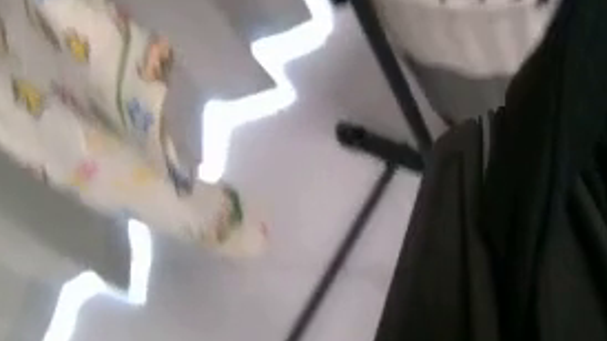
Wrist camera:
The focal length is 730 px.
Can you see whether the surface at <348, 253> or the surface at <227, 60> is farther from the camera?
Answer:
My answer is the surface at <227, 60>.
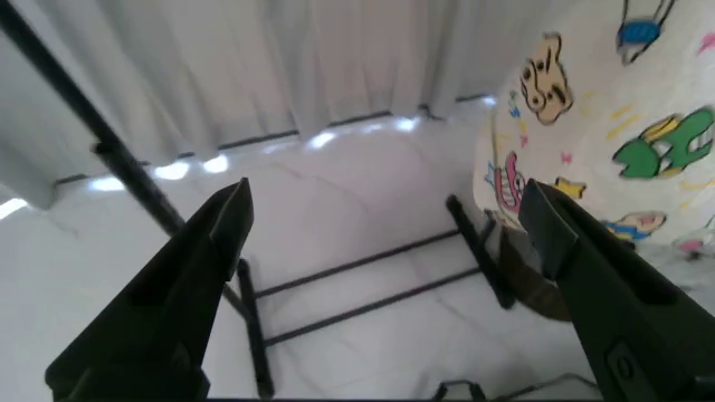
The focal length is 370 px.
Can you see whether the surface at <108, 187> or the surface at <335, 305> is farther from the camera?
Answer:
My answer is the surface at <108, 187>.
